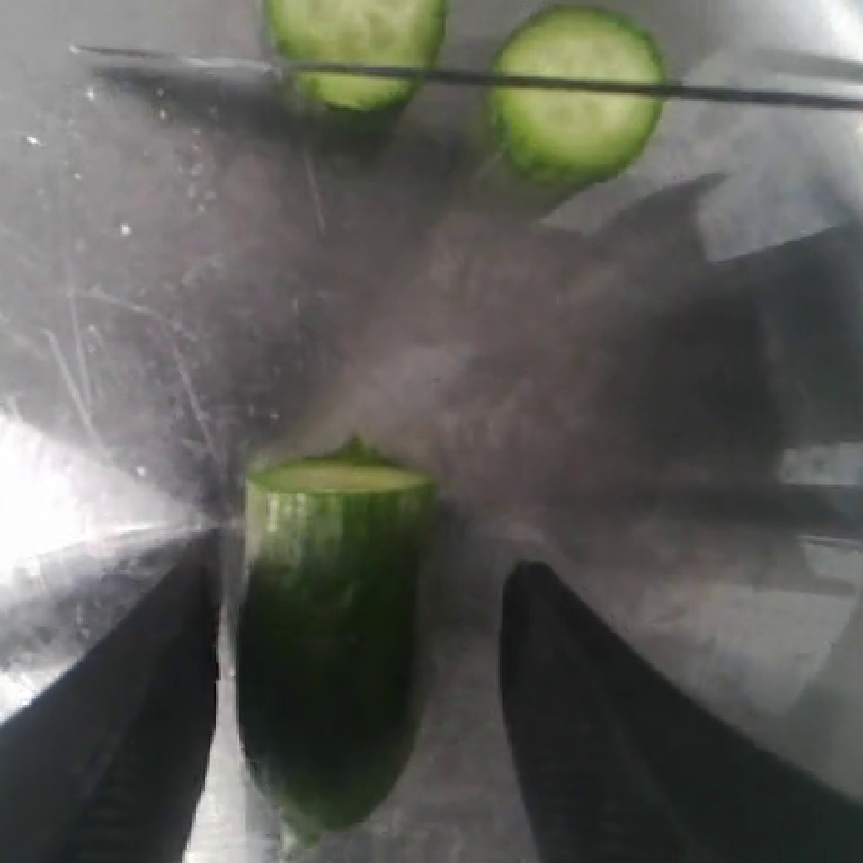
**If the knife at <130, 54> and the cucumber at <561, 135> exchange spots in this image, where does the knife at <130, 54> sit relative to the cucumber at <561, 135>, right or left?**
right

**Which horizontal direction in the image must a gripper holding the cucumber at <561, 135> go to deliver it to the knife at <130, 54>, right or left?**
left

